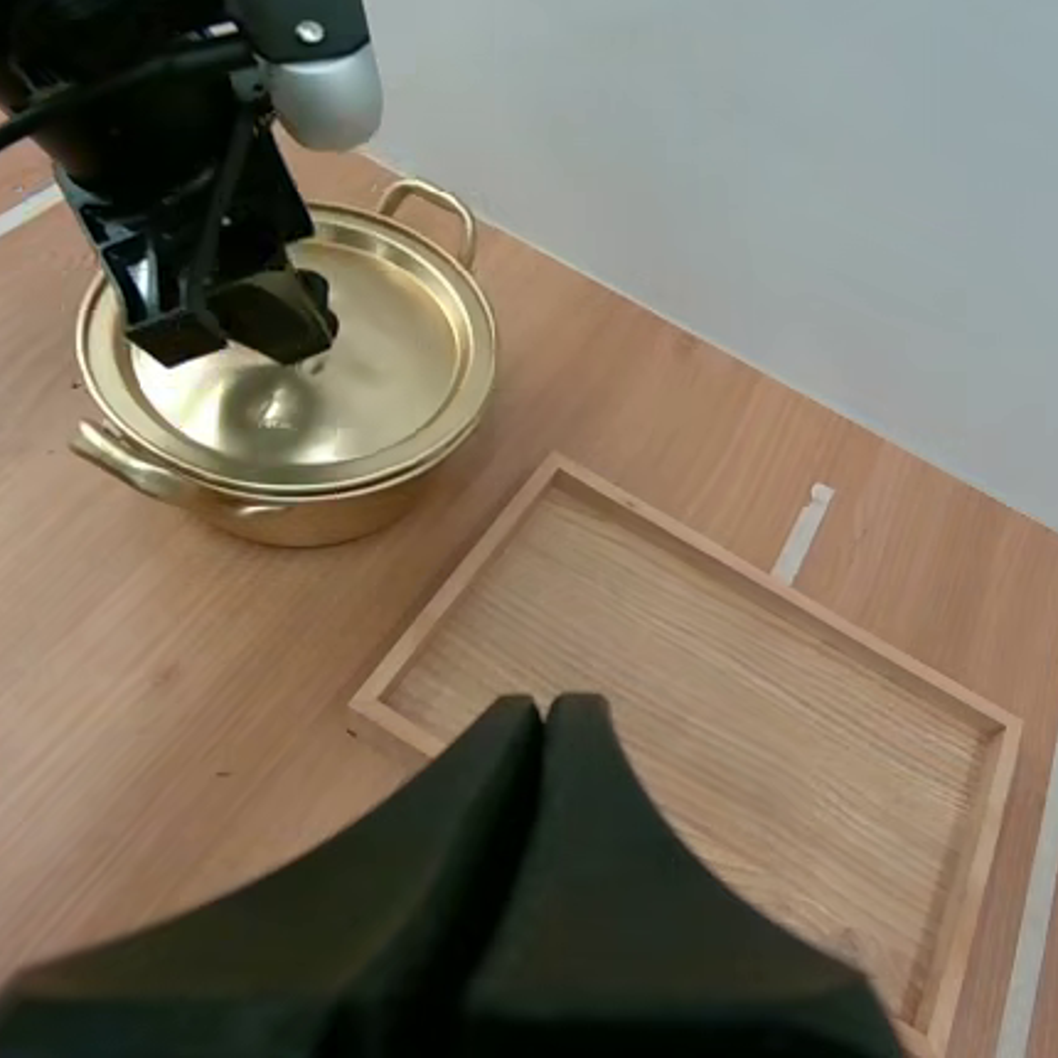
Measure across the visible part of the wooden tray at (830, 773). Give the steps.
Real span ≈ 25.9 cm
Opposite edges: (443, 585), (982, 893)
Apparent span = √((982 - 443)² + (893 - 585)²) = 621 px
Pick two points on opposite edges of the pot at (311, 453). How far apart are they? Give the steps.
Real span ≈ 17.5 cm
Opposite edges: (75, 441), (493, 328)
Apparent span = √((493 - 75)² + (441 - 328)²) = 433 px
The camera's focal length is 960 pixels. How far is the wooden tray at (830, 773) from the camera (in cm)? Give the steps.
Distance from the camera = focal length · real span / apparent span = 960 · 25.9 / 621 = 40.0 cm
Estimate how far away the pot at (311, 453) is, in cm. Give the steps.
Distance from the camera = focal length · real span / apparent span = 960 · 17.5 / 433 = 38.8 cm
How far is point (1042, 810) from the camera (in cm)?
44.4
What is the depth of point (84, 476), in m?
0.42
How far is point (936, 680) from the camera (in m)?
0.44
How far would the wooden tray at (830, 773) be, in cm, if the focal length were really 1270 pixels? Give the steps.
Distance from the camera = focal length · real span / apparent span = 1270 · 25.9 / 621 = 53.0 cm
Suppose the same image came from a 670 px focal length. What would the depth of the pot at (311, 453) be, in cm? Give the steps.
Distance from the camera = focal length · real span / apparent span = 670 · 17.5 / 433 = 27.1 cm
